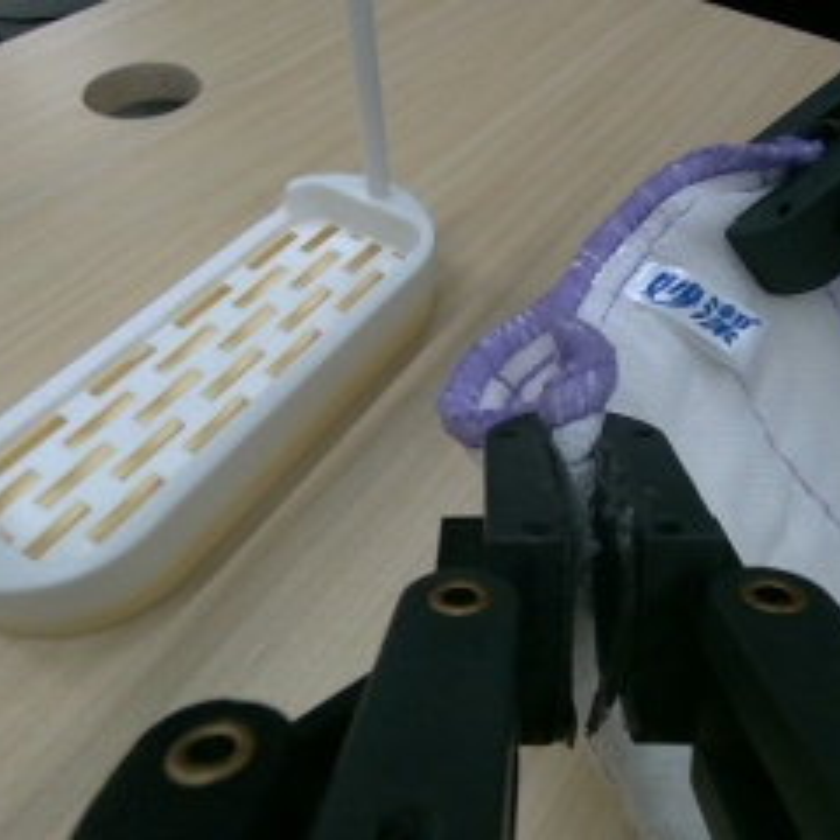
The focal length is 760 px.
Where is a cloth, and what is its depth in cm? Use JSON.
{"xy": [778, 393], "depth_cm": 15.6}
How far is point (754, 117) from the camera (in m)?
0.344
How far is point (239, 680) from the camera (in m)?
0.173
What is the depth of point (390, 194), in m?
0.247
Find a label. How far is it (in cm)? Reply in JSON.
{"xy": [715, 320], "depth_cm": 13.6}
